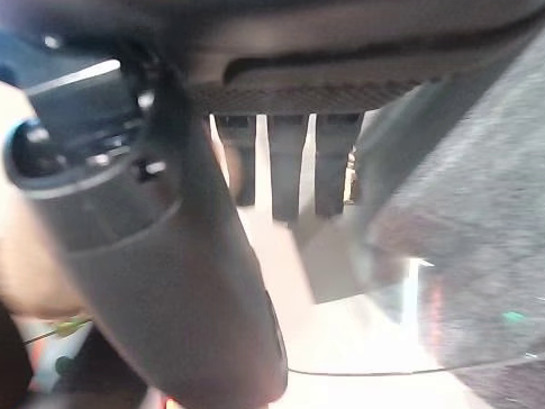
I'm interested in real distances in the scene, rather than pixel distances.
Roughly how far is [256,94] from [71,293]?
160mm

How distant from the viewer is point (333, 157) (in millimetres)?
114

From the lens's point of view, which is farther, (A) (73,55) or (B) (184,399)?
(B) (184,399)

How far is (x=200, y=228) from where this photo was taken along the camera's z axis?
2.68 inches

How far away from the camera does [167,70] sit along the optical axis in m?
0.060

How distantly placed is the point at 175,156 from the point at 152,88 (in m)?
0.012

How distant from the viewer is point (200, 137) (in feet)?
0.223

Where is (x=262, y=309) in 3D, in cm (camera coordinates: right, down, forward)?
(-0.3, 3.0, 9.6)

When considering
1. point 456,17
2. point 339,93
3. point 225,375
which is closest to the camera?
point 456,17

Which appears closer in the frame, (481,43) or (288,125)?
(481,43)

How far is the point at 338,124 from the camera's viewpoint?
0.101 m

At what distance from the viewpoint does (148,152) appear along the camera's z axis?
5.5 centimetres

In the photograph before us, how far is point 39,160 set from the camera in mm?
53

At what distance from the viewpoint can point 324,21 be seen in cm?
5.4

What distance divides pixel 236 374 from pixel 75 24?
91mm

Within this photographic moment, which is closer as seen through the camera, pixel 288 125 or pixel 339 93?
pixel 339 93

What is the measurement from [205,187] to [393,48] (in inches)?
1.66

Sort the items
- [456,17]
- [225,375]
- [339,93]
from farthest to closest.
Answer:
[225,375]
[339,93]
[456,17]

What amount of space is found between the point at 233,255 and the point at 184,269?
0.049 feet

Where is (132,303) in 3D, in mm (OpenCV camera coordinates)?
(-28, 20, 67)

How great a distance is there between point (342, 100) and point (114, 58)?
45 mm

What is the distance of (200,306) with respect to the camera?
0.075 m

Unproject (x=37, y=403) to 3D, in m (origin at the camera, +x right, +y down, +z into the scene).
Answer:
(-0.113, 0.096, 0.157)
